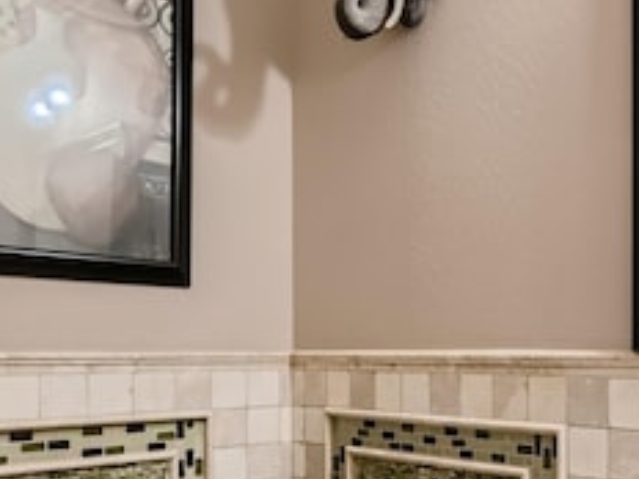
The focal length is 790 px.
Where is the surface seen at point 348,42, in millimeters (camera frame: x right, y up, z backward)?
(92, 471, -2073)

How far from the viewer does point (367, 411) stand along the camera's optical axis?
6.08 feet

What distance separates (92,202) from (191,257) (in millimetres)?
242

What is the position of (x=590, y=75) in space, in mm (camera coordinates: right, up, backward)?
(511, 310, -1470)

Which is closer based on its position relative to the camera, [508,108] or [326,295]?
[508,108]

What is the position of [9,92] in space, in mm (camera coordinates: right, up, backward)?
(-584, 274, -1854)

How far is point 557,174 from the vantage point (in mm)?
1506

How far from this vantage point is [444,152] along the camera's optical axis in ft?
5.77

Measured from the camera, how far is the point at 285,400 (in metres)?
2.11

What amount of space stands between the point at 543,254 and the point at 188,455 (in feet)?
3.24

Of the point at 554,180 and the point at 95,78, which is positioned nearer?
the point at 554,180

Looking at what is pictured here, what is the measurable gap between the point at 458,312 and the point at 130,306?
2.45ft

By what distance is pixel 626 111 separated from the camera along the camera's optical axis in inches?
54.7

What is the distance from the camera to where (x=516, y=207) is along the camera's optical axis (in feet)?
5.19

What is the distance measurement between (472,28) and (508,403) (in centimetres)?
80

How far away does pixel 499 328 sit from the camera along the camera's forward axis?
1571 mm

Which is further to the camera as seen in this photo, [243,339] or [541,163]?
[243,339]

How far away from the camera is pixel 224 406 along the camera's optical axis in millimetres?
2007

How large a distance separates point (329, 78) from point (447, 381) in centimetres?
87

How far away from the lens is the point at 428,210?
1785mm

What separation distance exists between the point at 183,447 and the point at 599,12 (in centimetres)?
133
